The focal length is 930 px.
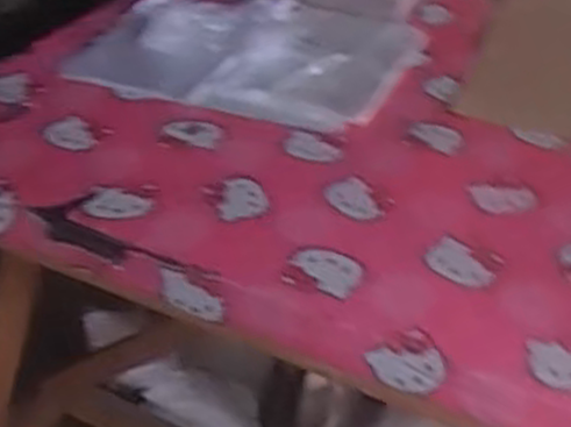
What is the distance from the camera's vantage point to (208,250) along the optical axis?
1054 mm

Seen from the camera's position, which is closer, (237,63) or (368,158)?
(368,158)

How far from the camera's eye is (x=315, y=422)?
5.296 ft

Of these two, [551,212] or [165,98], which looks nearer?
[551,212]

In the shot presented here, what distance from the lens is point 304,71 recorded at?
1354mm

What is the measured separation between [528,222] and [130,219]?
0.466m

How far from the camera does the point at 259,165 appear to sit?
45.23 inches

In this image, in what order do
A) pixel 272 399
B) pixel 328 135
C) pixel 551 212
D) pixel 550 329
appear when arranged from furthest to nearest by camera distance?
1. pixel 272 399
2. pixel 328 135
3. pixel 551 212
4. pixel 550 329

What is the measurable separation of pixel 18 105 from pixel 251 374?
63.4 centimetres

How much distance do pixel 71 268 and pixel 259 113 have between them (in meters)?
0.358

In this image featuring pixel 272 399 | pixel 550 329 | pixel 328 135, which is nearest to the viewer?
pixel 550 329

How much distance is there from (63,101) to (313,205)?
16.48 inches

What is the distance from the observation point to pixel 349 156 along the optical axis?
1.218 metres

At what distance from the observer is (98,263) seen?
1058mm

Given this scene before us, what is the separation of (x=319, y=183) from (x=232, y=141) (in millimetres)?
147

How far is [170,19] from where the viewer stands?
149.2 cm

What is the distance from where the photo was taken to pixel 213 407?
168.3 cm

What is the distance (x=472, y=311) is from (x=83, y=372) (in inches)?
37.89

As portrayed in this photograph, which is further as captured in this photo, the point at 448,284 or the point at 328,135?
the point at 328,135

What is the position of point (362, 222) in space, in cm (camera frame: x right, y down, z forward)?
(9.0, 1.1, 109.0)

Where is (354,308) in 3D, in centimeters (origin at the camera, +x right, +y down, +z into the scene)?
(7.1, 9.8, 96.2)

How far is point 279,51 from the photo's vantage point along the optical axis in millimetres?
1396

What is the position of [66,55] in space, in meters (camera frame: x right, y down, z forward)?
(-0.351, -0.254, 1.493)
